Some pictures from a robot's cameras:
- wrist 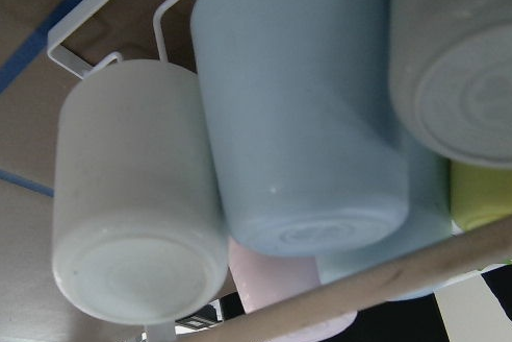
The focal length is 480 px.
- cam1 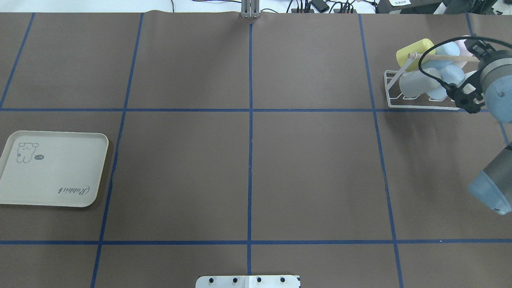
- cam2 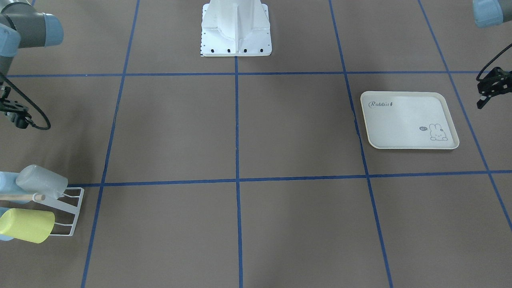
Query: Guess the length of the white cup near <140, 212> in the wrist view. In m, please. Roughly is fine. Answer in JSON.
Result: {"result_m": 0.09}
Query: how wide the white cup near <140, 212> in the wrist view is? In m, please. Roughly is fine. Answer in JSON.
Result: {"result_m": 0.05}
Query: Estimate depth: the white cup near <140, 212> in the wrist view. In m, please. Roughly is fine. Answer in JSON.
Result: {"result_m": 0.14}
